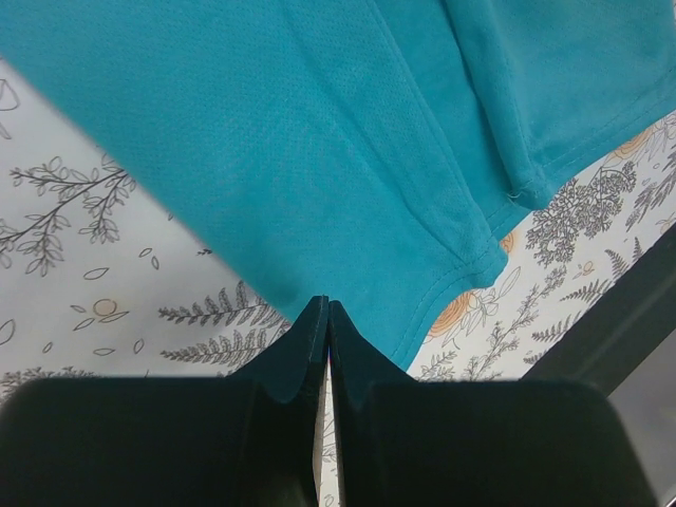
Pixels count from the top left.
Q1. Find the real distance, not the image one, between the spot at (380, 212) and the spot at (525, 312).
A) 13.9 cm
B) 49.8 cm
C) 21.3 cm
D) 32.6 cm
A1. A

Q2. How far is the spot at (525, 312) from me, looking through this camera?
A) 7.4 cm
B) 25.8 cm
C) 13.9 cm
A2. B

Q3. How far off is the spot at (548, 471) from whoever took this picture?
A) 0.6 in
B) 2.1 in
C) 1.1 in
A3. C

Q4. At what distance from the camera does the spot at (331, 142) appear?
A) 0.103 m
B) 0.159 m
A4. B

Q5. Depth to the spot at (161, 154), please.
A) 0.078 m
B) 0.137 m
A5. B

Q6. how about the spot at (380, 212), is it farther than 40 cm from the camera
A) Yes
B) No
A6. B

